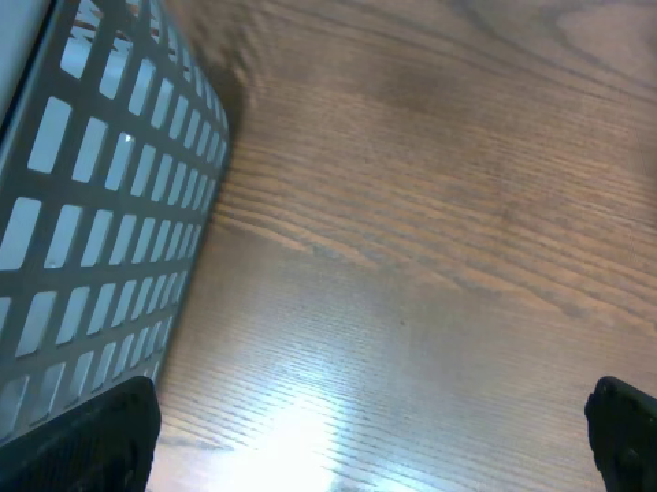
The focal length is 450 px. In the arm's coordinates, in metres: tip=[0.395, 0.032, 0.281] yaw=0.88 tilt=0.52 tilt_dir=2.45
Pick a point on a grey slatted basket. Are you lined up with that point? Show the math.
Grey slatted basket: pixel (84, 186)
Where the gripper would land: (368, 308)
Gap right in the image ≈ -0.118 m
Gap up in the image ≈ 0.063 m
Image right, in the arm's axes = (cos(yaw), sin(yaw)) = (cos(0.88), sin(0.88)) = (0.637, 0.771)
Image up, in the arm's axes = (-sin(yaw), cos(yaw)) = (-0.771, 0.637)
Move = gap right × image right + gap up × image up = -0.118 × (0.637, 0.771) + 0.063 × (-0.771, 0.637) = (-0.124, -0.051) m
Goal = tip + move = (0.395, 0.032) + (-0.124, -0.051) = (0.271, -0.019) m
Distance to move = √((-0.124)² + (-0.051)²) = 0.134 m
Lined up (within 0.02 m)? 0.134 ≥ 0.02, so no
